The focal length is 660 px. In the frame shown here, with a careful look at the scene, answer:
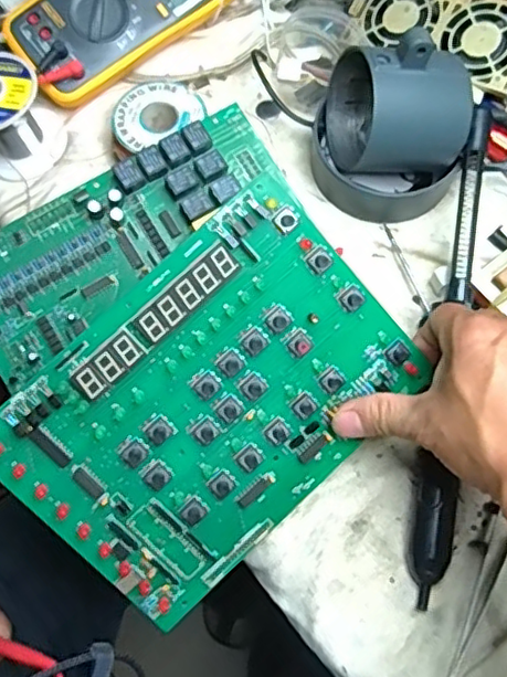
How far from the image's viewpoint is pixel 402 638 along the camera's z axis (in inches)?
15.06

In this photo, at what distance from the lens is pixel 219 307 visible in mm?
363

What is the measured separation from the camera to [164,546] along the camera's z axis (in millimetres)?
385

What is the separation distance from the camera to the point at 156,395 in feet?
1.201

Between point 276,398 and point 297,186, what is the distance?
179 millimetres

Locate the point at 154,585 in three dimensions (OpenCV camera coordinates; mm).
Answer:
(-56, 139, 387)

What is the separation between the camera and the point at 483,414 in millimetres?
310

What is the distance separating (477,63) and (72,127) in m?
0.304

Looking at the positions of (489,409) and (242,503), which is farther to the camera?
(242,503)

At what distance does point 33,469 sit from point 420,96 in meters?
0.316

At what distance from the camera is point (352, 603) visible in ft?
1.286

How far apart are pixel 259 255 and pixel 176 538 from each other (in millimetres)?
168

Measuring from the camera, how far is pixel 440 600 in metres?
0.387

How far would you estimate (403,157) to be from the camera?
0.421 m

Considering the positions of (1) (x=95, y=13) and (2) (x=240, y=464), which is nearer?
(2) (x=240, y=464)

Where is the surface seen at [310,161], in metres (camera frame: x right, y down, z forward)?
(0.043, -0.134, 0.487)

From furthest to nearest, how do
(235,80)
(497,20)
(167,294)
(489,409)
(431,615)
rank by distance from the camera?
(235,80) → (497,20) → (431,615) → (167,294) → (489,409)

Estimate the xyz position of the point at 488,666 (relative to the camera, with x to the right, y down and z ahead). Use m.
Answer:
(0.124, 0.171, 0.363)

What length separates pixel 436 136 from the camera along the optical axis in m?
0.413

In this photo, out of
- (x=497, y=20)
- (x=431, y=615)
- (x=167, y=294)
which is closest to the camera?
(x=167, y=294)

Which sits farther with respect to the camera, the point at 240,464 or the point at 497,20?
the point at 497,20

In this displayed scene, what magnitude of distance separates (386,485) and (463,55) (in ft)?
1.002

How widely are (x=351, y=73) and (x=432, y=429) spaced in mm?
249
